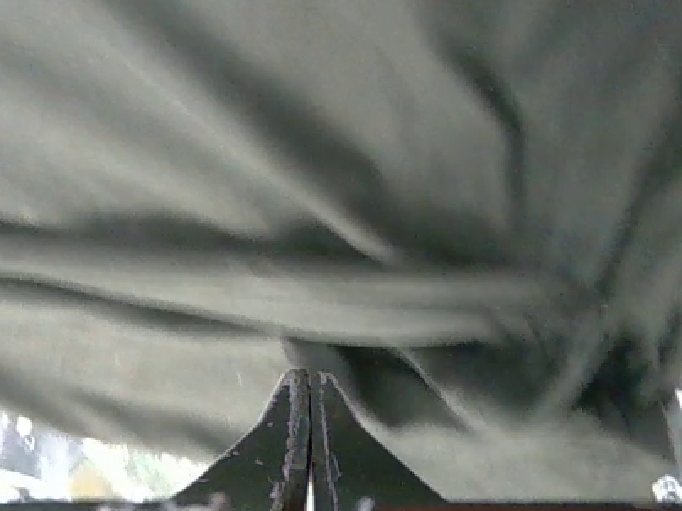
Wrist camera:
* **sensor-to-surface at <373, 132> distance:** 6 inches
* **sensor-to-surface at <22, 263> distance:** 8 inches
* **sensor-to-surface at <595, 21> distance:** 5 inches
